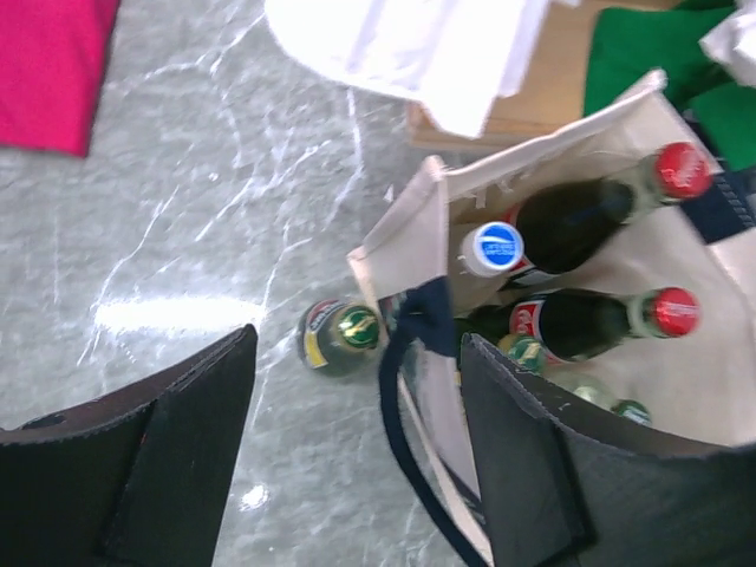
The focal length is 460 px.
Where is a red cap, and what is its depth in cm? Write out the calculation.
Location: (683, 171)
Endpoints: (673, 143), (692, 196)
Apparent size = √((692 - 673)² + (196 - 143)²) = 56 px
Physical size ≈ 2.7 cm
Depth = focal length · physical size / apparent size = 460 · 2.7 / 56 = 22.2 cm
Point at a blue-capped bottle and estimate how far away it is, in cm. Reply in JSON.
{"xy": [484, 251], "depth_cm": 27.1}
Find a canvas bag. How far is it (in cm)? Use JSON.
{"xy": [659, 251], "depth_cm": 29.7}
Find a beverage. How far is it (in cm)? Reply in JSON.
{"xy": [568, 219], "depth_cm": 28.0}
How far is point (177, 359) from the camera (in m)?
0.42
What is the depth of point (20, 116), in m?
0.41
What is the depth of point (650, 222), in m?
0.29
